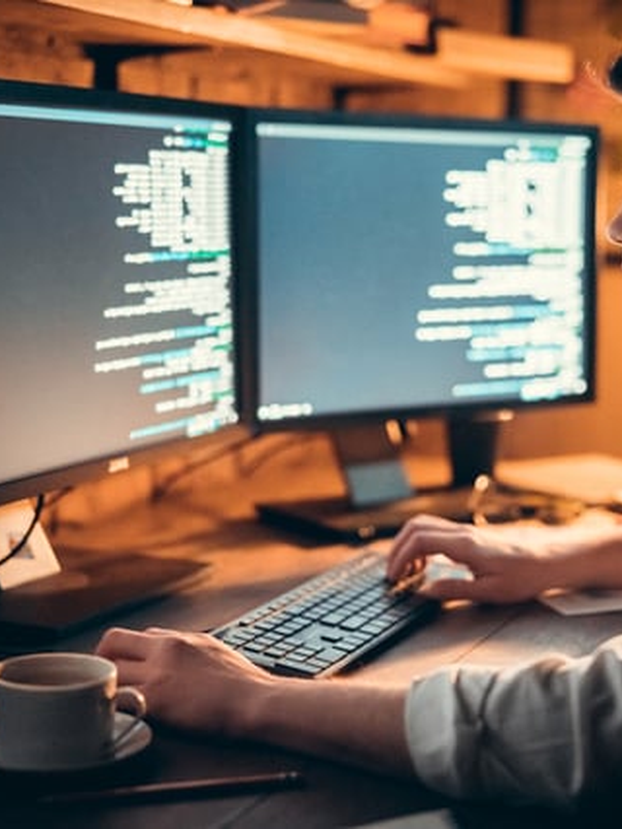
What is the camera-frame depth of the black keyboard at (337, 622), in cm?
135.5
